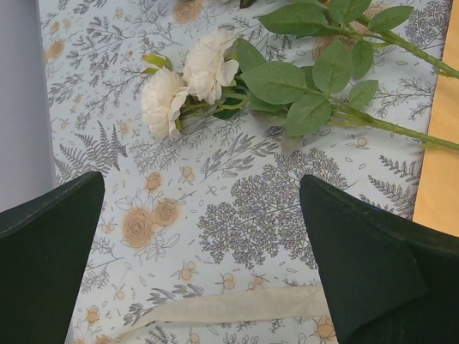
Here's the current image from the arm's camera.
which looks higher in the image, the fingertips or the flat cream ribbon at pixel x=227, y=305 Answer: The fingertips.
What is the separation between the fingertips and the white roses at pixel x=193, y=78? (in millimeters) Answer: 184 millimeters.
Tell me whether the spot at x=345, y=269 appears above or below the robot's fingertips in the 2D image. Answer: Below.
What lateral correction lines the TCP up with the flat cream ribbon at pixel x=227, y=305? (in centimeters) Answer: 2.5 centimeters right.
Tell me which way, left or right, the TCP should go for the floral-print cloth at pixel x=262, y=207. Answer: Right.
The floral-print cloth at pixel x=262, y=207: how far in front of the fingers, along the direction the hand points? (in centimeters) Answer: 7.7 centimeters.
